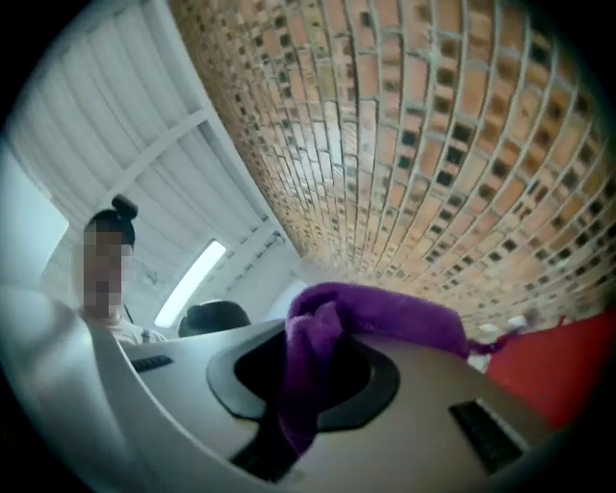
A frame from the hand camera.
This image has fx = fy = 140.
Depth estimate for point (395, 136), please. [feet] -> Around 1.0ft.
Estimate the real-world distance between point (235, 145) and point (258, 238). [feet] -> Approximately 4.5ft.
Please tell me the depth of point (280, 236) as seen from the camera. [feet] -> Looks like 7.6ft.
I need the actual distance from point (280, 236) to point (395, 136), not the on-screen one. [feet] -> I get 7.0ft.
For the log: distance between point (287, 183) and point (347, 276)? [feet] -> About 3.9ft apart.
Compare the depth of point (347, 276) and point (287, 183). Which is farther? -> Farther: point (347, 276)
